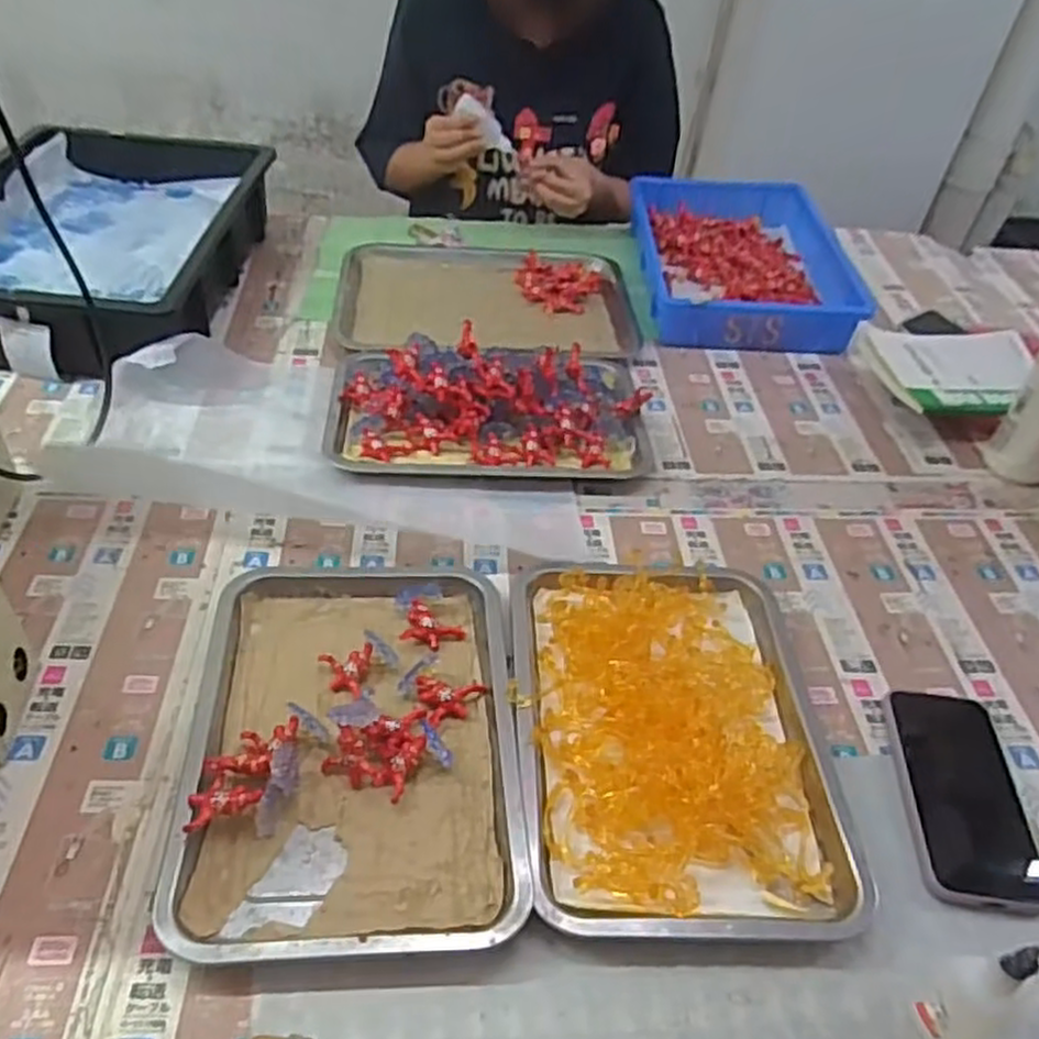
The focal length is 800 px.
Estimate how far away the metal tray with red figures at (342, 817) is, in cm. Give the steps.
Edges: (342, 570), (340, 958)
True size ≈ 26.1 cm
Size in the image = √((342 - 340)² + (958 - 570)²) = 388 px
Depth = focal length × true size / size in the image = 800 × 26.1 / 388 = 53.8 cm
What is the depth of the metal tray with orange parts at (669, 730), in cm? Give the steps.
Edges: (691, 569), (691, 941)
True size ≈ 25.5 cm
Size in the image = 941 - 569 = 372 px
Depth = focal length × true size / size in the image = 800 × 25.5 / 372 = 54.8 cm
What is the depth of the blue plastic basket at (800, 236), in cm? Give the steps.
Edges: (641, 274), (860, 274)
True size ≈ 28.6 cm
Size in the image = 860 - 641 = 219 px
Depth = focal length × true size / size in the image = 800 × 28.6 / 219 = 104.5 cm
